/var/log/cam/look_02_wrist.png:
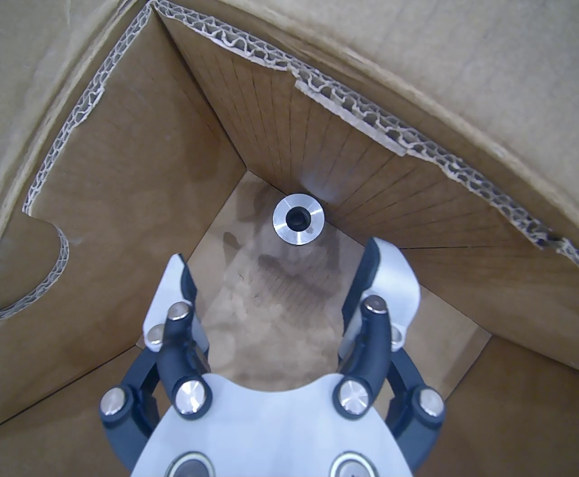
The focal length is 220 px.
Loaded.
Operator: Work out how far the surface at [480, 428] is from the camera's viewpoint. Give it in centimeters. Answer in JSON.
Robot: {"estimate_cm": 15.4}
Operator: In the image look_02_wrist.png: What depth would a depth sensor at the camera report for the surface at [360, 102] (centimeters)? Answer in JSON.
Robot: {"estimate_cm": 6.2}
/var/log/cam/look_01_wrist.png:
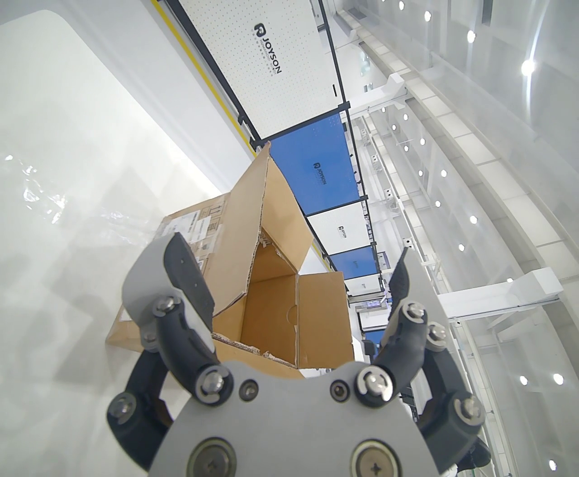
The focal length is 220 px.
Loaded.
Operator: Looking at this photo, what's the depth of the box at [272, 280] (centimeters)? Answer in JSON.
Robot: {"estimate_cm": 60.1}
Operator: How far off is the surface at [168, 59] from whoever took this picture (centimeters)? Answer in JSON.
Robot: {"estimate_cm": 147.3}
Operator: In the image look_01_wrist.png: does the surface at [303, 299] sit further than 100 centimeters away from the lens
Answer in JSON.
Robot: {"estimate": false}
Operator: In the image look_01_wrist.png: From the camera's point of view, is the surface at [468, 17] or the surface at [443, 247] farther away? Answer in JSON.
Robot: {"estimate": "surface at [443, 247]"}
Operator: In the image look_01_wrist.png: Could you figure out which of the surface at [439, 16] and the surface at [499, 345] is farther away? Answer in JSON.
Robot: {"estimate": "surface at [499, 345]"}
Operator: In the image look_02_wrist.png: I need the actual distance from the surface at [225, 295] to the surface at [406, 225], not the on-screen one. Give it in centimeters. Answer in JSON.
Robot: {"estimate_cm": 17.7}
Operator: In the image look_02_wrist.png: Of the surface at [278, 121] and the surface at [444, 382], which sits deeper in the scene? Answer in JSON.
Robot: {"estimate": "surface at [444, 382]"}
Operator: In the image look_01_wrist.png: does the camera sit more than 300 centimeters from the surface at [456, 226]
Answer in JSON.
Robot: {"estimate": true}
